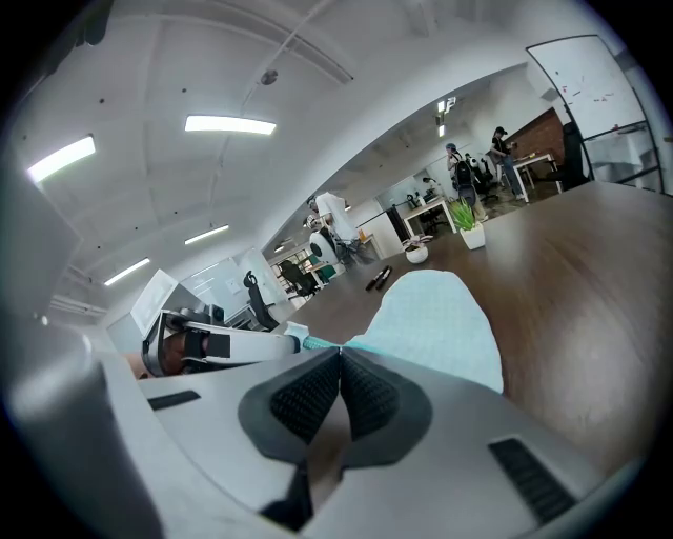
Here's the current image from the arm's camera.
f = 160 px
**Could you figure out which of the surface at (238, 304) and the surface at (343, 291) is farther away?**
surface at (238, 304)

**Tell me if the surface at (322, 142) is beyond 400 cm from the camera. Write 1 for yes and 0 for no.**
0

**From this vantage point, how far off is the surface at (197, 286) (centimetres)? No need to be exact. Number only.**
358

